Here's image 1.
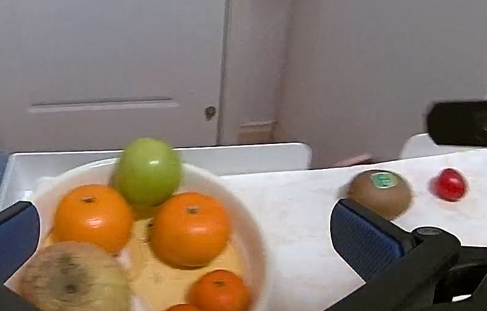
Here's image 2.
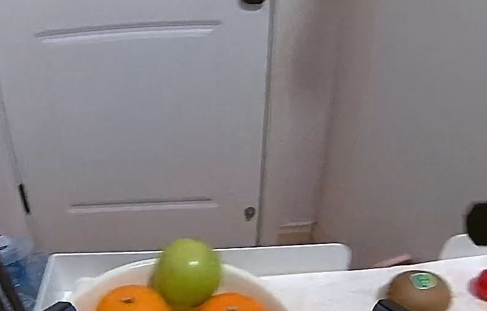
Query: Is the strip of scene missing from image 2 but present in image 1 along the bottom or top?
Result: bottom
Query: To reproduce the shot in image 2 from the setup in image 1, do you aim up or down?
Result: up
